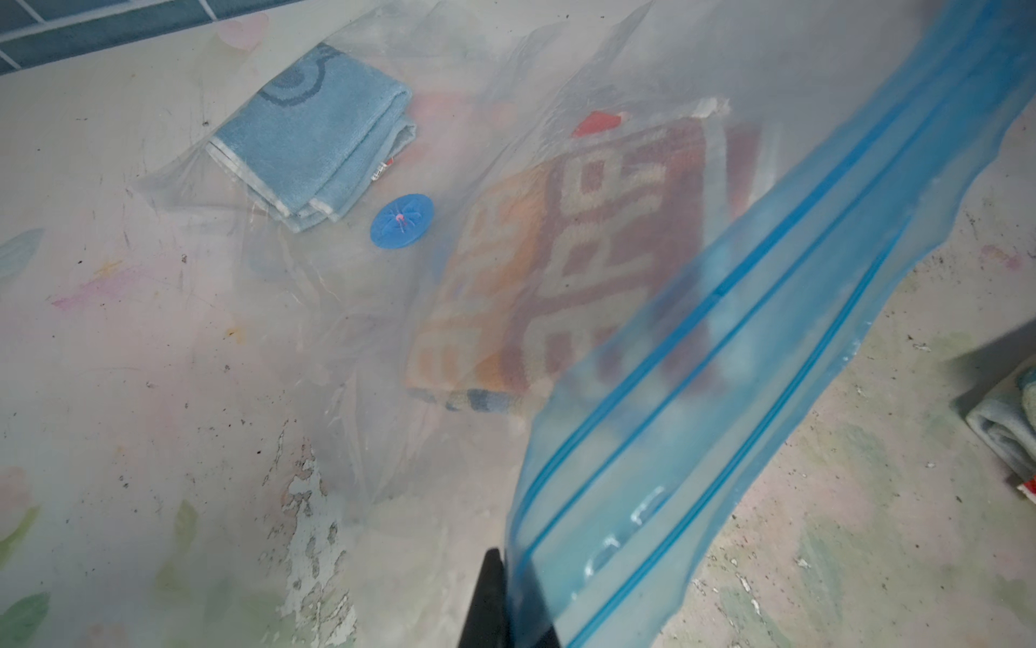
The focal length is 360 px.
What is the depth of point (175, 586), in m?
0.235
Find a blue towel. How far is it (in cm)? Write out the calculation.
Pixel: (311, 138)
Edge pixels: (257, 197), (379, 71)
Span in pixels = √((379 - 257)² + (197 - 71)²) = 175 px
Actual span ≈ 14.0 cm
Distance = focal length · actual span / span in pixels = 360 · 14.0 / 175 = 28.8 cm
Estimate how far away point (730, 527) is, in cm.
23.6
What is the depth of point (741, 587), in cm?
22.7
